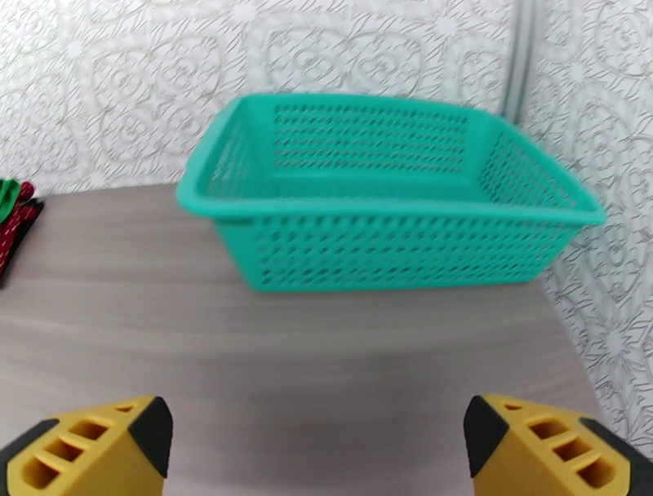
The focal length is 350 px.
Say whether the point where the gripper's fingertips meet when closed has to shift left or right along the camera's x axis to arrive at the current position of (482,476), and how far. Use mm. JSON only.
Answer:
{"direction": "right", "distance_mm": 44}

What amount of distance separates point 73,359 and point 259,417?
0.16m

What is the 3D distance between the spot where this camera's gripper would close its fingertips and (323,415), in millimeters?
121

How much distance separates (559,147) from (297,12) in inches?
13.65

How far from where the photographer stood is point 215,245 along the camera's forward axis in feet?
1.05

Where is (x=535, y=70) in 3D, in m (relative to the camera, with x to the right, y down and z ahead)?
(0.277, -0.235, 0.327)

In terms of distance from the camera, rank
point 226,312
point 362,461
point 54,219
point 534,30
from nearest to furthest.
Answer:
point 362,461 < point 226,312 < point 534,30 < point 54,219

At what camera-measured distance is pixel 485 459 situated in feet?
0.25

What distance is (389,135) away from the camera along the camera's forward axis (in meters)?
0.41

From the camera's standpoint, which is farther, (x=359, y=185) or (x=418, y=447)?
(x=359, y=185)

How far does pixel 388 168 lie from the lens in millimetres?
425

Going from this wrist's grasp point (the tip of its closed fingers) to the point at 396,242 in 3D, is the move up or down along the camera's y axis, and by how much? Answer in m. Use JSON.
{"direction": "up", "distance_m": 0.055}

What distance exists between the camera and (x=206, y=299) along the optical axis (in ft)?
0.88

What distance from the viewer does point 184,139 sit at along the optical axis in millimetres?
407

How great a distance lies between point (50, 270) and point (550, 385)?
0.49m

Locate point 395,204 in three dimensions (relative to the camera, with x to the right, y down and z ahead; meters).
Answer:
(0.042, -0.027, 0.194)

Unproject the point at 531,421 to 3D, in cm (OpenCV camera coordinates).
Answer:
(5.5, 4.5, 6.8)

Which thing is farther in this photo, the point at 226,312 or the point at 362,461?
the point at 226,312

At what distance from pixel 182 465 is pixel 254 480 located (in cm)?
4.5

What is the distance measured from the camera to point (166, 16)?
0.992 ft

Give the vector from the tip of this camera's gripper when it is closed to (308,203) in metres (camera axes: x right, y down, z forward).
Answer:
(-0.010, -0.075, 0.099)

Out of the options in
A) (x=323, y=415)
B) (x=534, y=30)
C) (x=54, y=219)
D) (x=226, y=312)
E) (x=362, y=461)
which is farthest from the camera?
(x=54, y=219)

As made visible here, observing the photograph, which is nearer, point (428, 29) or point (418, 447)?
point (418, 447)

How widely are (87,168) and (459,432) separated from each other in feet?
1.81

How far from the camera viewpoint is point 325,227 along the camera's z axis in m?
0.21

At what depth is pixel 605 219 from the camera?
208 millimetres

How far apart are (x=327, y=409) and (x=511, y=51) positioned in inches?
18.36
